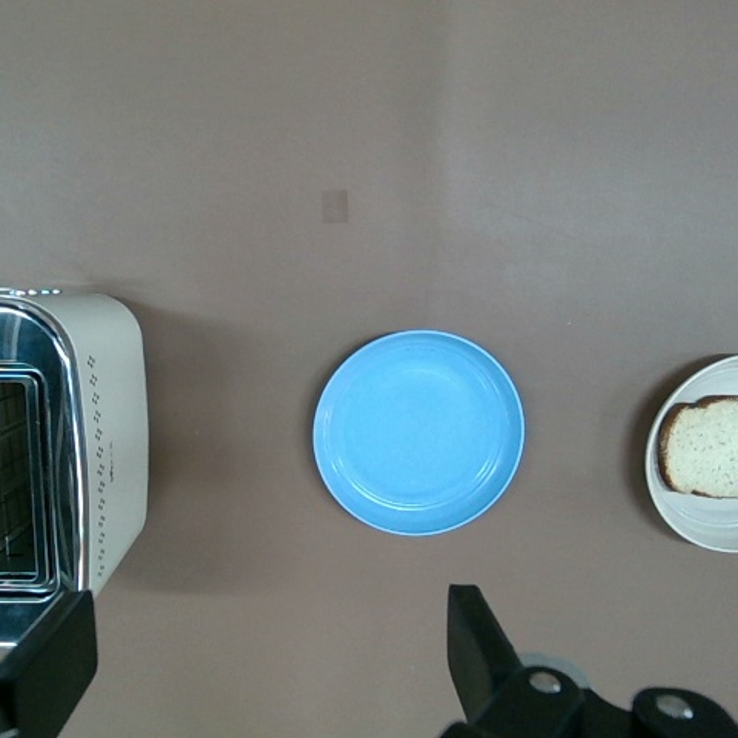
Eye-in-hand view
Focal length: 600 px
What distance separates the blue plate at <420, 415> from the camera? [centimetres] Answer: 57.2 centimetres
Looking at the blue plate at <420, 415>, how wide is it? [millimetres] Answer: 197 millimetres
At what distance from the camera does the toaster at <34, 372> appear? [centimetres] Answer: 38.4 centimetres
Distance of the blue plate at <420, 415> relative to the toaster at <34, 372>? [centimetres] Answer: 34.2 centimetres
